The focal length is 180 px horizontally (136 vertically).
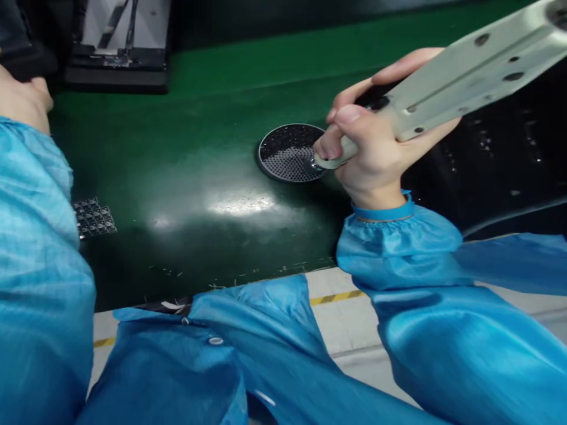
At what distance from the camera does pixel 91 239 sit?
0.652ft

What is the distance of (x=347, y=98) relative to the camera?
0.163 metres

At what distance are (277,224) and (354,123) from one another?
0.184 m

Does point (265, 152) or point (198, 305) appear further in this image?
point (198, 305)

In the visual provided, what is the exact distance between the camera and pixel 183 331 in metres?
0.253

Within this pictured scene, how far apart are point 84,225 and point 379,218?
394 mm

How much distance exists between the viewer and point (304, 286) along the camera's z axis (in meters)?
0.471

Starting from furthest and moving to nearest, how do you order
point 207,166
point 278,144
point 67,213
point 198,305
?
point 198,305 → point 278,144 → point 207,166 → point 67,213

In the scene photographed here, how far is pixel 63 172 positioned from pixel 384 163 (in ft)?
0.990

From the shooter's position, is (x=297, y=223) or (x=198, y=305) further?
(x=198, y=305)

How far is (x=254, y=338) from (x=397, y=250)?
24.9 cm

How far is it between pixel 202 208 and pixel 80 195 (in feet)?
0.625

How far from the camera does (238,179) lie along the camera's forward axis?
0.907 feet

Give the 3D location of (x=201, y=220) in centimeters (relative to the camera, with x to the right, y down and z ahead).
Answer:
(-11.8, 1.6, 25.4)

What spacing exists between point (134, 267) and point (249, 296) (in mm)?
253

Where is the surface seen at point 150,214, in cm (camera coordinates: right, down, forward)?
(-19.4, 0.5, 23.0)

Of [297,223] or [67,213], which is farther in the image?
[297,223]

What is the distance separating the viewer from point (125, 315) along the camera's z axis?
0.327 meters

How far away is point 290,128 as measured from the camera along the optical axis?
11.62 inches

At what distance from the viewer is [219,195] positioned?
264mm

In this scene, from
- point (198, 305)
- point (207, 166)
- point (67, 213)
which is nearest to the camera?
point (67, 213)

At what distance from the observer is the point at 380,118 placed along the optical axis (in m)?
0.151

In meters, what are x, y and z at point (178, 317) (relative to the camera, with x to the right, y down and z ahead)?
(-0.197, 0.271, 0.316)
